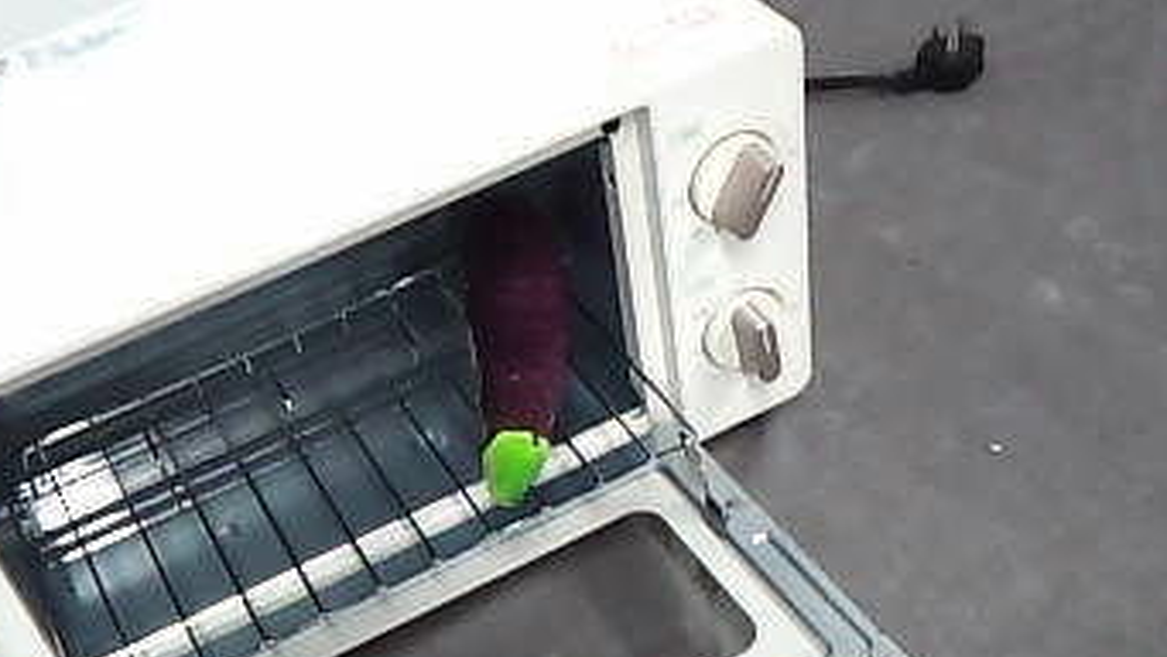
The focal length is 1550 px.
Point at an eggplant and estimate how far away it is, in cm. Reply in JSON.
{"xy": [515, 251], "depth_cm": 61.6}
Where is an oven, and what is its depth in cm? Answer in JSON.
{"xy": [135, 282], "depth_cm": 51.1}
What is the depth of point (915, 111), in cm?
83.8
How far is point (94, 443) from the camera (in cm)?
70.7
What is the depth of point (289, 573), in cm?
62.9
